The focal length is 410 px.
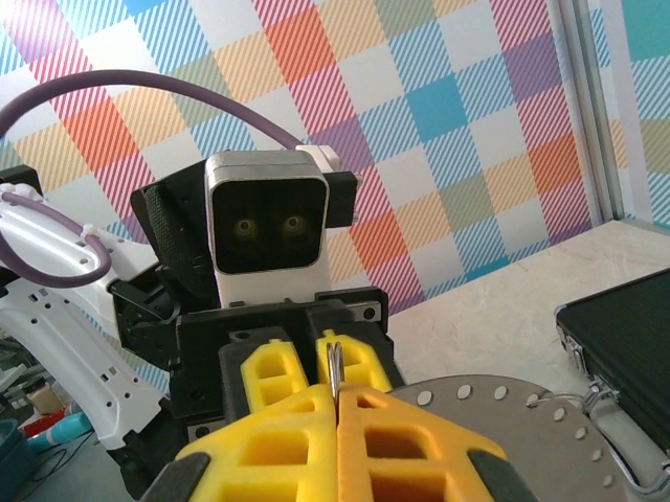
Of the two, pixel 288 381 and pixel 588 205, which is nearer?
pixel 288 381

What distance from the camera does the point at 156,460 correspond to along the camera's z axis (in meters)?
0.42

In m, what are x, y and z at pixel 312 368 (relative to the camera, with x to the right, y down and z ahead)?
(-0.007, 0.048, 0.168)

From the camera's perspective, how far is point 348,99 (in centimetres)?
67.3

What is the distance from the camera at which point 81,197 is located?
0.68 metres

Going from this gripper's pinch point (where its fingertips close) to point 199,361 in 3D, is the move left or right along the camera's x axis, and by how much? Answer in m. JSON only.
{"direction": "left", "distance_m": 0.053}

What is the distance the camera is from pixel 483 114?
70.4 cm

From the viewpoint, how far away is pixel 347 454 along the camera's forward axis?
63 millimetres

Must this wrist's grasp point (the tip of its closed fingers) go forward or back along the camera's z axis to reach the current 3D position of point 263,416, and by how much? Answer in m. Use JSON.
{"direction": "back", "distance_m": 0.017}

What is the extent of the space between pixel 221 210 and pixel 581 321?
43.4cm

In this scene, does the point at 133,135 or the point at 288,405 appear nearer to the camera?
the point at 288,405

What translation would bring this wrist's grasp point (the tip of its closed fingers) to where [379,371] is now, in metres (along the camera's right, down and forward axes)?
(0.016, 0.006, 0.050)

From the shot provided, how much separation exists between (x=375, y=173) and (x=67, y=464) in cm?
73.0

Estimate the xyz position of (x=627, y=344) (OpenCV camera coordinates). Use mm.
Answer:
(282, 87, 386)

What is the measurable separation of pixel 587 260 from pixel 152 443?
657 mm

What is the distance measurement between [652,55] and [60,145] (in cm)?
89.5

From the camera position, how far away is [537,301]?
601 millimetres

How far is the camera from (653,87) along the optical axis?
590 mm

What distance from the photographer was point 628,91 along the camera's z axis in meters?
0.63

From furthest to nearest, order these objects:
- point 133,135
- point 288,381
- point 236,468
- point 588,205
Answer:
point 588,205 → point 133,135 → point 288,381 → point 236,468

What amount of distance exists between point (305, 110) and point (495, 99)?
326 millimetres

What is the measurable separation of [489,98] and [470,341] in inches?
16.20

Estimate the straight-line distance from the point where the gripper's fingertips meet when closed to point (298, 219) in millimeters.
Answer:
78

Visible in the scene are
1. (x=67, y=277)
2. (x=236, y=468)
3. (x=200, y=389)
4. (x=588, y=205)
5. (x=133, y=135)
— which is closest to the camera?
(x=236, y=468)

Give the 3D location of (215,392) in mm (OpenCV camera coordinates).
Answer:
(-47, 58, 169)

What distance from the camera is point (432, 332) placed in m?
0.64

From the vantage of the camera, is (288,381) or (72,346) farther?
(72,346)
